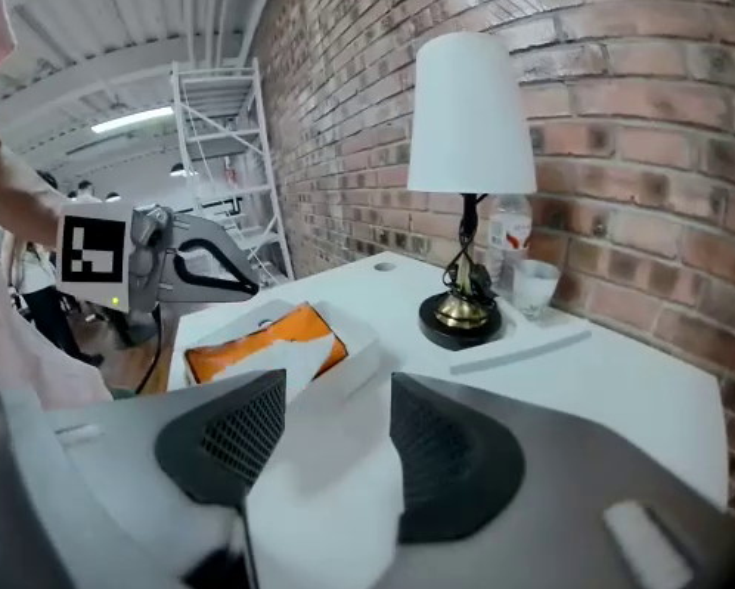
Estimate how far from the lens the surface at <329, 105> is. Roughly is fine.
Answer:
The depth is 64 centimeters.
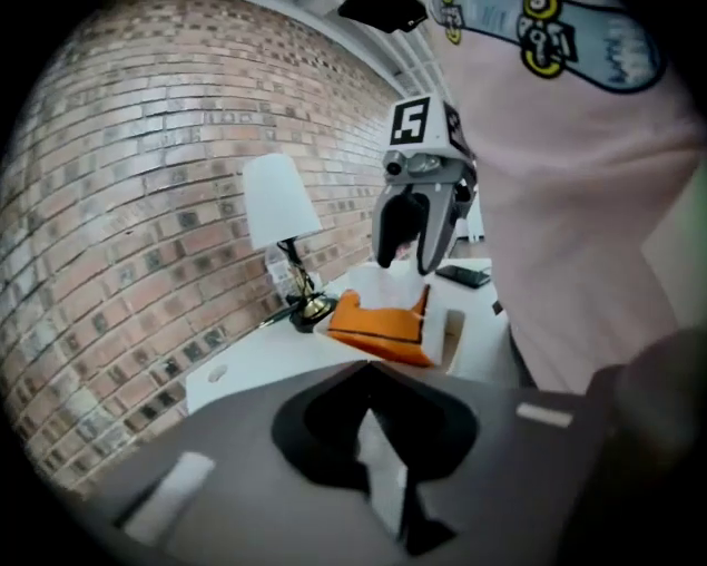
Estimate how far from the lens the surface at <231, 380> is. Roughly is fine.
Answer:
The depth is 27 centimeters.
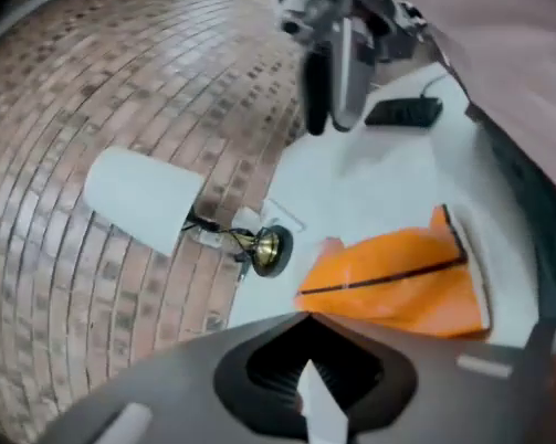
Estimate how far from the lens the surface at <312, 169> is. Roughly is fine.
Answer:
The depth is 34 centimeters.
